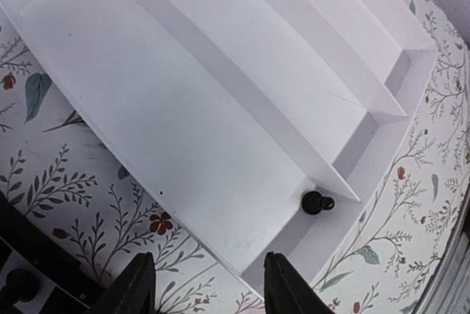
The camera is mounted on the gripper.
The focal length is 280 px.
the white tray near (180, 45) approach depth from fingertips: 12.2cm.
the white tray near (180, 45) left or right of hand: Left.
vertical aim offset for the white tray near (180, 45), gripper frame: 5.9cm up.
